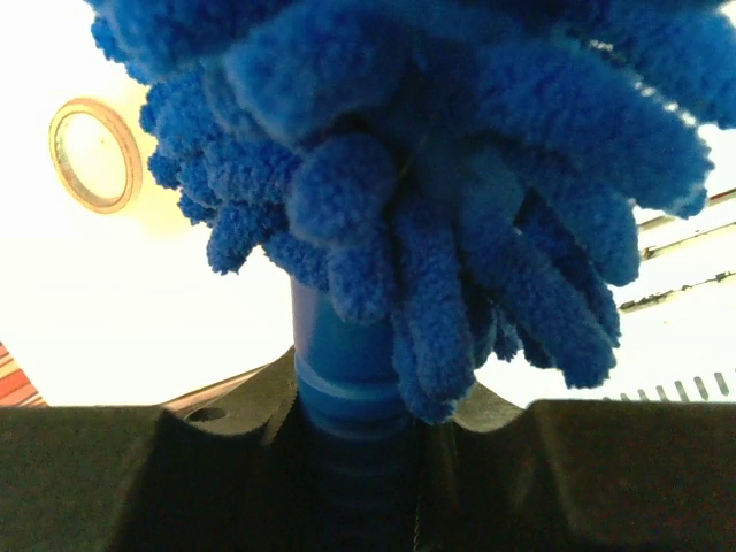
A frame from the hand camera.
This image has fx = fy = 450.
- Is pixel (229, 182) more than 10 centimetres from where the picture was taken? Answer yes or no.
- no
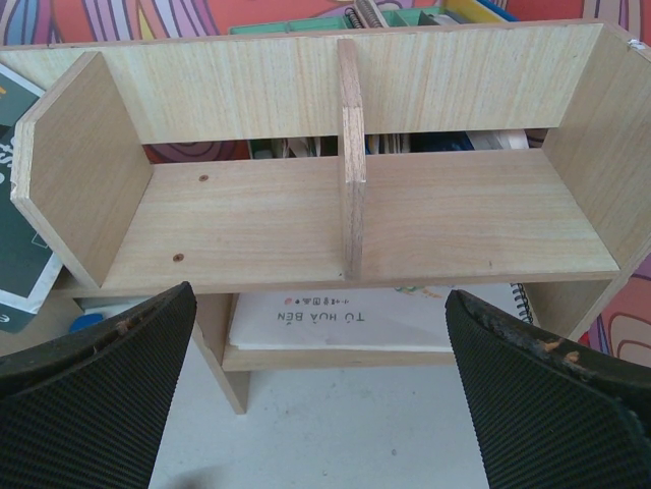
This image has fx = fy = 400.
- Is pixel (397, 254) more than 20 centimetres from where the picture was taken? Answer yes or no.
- yes
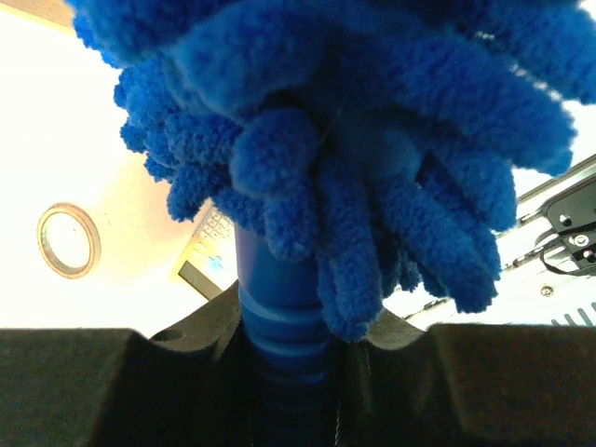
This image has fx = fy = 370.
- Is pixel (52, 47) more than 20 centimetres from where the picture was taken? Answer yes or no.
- yes
